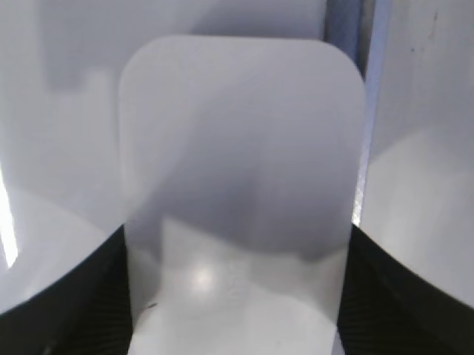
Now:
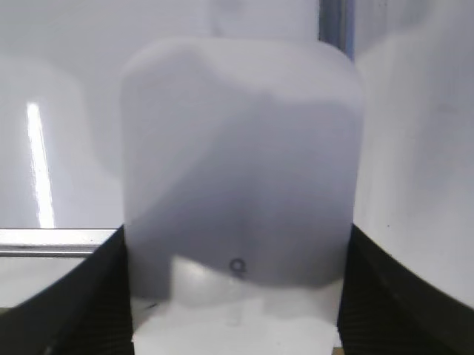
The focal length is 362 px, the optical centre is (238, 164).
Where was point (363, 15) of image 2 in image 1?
[381, 67]
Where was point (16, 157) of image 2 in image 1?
out of view
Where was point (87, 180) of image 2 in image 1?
out of view
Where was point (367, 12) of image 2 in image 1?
[389, 63]
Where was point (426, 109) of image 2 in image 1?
[457, 202]
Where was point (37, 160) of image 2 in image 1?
out of view
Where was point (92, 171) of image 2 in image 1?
out of view
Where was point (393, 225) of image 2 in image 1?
hidden
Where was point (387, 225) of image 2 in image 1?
hidden
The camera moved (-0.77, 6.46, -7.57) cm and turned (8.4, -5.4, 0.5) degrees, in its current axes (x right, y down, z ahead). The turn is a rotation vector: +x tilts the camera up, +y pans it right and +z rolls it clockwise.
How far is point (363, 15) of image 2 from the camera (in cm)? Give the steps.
Match in image 1: (381, 67)
Lens distortion: small
With the camera's turn undone = (381, 67) rotated by (-8.4, 5.4, -0.5) degrees = (417, 118)
Disparity in y = 118 - 15 = 103 px
Pixels from centre = 118 - 164 = -46 px
Depth = (focal length · move down - pixels from centre · move ahead) / disparity = (362 · 6.46 - (-46) · (-7.57)) / 103 = (2338.52 - 348.22) / 103 = 1990.3 / 103 = 19.3 cm
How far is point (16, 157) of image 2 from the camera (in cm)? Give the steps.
Match in image 1: out of view, so can't triangulate
Depth ≈ 22.8 cm
